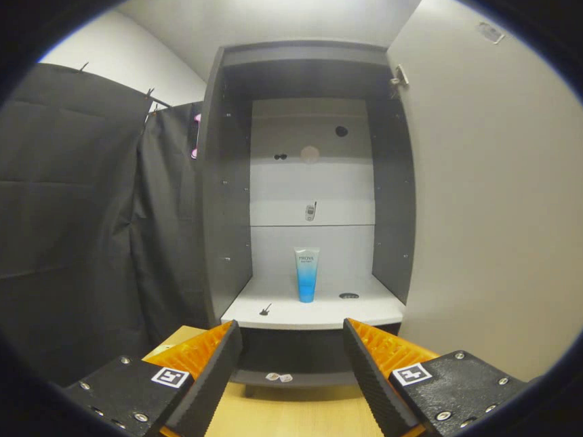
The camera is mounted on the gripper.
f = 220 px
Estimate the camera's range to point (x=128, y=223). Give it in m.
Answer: Estimated at 0.84 m.
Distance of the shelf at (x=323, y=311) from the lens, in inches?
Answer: 15 in from the camera.
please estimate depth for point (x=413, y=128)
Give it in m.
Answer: Somewhere near 0.30 m.
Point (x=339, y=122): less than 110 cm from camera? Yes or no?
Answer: Yes
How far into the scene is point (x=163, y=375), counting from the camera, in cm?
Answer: Its depth is about 6 cm.
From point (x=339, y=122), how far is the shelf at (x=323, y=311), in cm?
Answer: Estimated: 57 cm.
